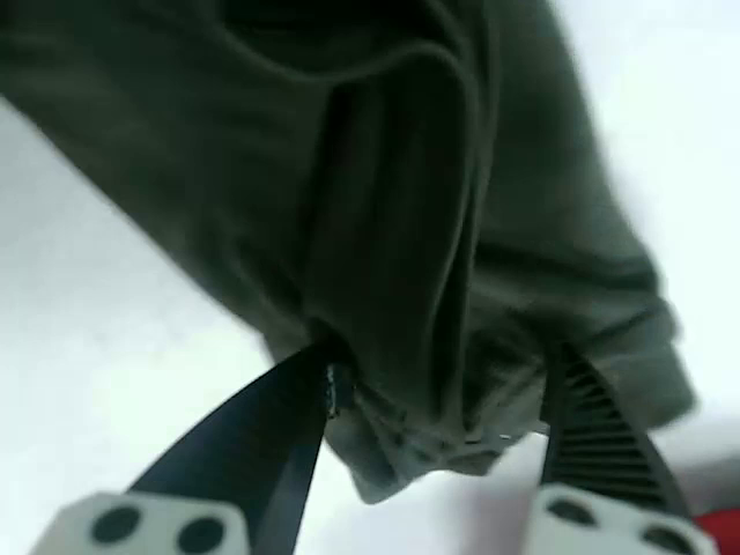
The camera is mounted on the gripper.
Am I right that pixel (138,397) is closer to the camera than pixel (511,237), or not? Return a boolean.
False

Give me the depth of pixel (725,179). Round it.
14 cm.

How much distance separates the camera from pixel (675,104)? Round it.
13 cm.

